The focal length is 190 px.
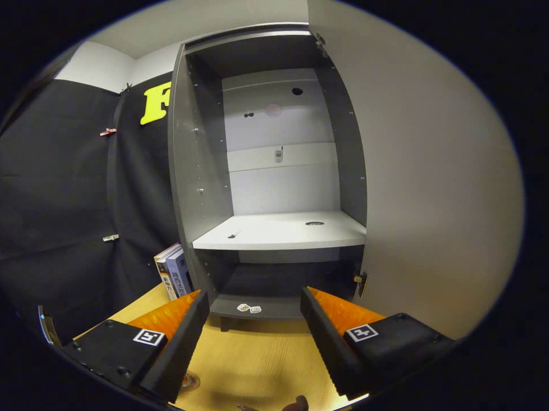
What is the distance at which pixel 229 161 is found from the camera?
1.805ft

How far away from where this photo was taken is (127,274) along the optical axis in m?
0.759

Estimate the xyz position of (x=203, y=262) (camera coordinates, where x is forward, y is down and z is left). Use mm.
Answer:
(360, 143, 152)

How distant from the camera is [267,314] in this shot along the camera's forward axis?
337 millimetres

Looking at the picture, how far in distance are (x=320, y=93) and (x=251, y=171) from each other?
0.399 m

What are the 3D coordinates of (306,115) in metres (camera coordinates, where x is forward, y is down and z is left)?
(0.521, -0.329, -0.111)

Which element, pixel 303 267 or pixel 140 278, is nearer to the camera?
pixel 303 267

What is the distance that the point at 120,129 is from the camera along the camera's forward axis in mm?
703

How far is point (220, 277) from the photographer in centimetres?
43.1

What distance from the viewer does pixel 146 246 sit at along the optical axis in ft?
2.613

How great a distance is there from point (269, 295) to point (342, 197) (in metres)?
0.360

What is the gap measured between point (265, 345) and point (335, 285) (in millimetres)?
255

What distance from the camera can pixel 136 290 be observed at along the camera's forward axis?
0.782m

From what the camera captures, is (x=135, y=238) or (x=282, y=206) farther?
(x=135, y=238)

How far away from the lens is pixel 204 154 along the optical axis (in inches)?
15.81

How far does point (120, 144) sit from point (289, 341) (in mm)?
1262

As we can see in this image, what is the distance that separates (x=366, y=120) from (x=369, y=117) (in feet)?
0.034

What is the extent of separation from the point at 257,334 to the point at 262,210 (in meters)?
0.419

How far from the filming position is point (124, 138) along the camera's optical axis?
71.3cm

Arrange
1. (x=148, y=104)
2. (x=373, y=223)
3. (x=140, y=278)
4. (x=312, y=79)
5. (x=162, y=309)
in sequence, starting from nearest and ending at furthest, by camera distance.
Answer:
1. (x=162, y=309)
2. (x=373, y=223)
3. (x=312, y=79)
4. (x=148, y=104)
5. (x=140, y=278)

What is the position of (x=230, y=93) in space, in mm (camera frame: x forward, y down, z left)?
(530, -456, 143)

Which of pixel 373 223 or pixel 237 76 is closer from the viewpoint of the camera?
pixel 373 223

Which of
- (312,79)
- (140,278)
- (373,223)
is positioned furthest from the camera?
(140,278)
